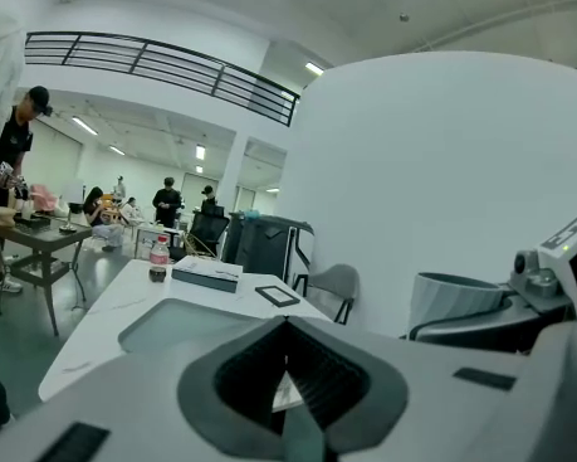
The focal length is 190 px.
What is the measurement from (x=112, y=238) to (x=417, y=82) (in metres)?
4.303

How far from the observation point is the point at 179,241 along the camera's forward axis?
217.9 centimetres

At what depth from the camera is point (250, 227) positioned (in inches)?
66.25

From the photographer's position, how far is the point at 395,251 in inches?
49.24

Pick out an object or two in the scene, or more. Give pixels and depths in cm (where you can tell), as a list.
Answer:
- cup (454, 301): 10.0 cm
- table (94, 344)

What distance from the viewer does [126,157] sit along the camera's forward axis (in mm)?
4514

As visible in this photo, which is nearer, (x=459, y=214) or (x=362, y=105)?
(x=459, y=214)

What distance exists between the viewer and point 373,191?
1501 mm

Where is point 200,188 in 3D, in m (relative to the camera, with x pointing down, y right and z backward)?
(-1.296, -2.675, -5.376)

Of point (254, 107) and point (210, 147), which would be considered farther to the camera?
point (210, 147)

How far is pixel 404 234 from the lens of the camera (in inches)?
47.79

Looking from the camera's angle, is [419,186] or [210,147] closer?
[419,186]

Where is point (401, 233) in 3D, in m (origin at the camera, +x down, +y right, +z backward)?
(0.021, 0.796, -1.232)

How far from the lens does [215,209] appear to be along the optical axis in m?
2.439

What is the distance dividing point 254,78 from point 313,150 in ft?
6.705

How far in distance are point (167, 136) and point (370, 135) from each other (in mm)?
4217

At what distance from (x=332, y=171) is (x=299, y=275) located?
118.0 centimetres

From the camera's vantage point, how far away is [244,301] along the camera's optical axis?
63.1 cm
